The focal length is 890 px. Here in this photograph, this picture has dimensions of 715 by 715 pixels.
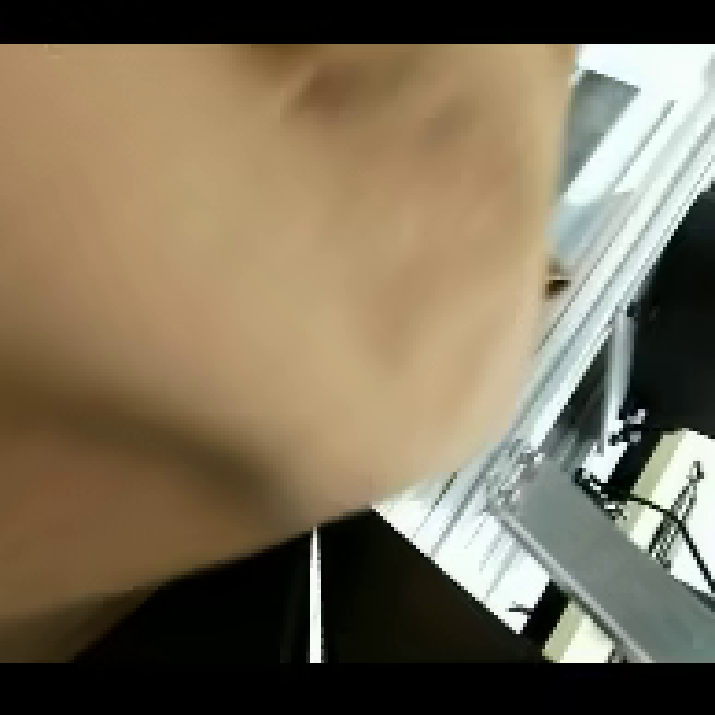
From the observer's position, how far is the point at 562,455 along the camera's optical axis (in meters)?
0.53

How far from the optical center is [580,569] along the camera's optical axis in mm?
377

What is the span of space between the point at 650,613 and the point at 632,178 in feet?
0.70

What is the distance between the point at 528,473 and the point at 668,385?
0.15 metres

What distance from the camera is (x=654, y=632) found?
14.22 inches

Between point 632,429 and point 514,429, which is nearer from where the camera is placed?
point 514,429

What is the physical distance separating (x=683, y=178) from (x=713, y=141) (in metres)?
0.03

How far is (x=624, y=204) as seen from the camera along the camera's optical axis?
1.519 ft

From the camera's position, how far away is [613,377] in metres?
0.50

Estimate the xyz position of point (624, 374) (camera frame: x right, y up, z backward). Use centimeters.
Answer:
(15.3, -1.0, -51.6)

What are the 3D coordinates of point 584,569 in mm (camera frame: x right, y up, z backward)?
(95, -89, -377)

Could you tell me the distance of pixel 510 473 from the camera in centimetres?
40.1

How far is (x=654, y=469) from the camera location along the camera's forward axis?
71.5cm

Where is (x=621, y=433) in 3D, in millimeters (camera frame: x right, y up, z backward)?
(167, -48, -570)

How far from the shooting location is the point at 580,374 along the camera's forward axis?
444mm

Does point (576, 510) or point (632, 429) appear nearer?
point (576, 510)

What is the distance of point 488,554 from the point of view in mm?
442

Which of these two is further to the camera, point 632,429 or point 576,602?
point 632,429

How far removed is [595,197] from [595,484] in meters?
0.23

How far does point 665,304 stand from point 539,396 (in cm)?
10.3

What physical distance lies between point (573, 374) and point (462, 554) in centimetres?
10.7
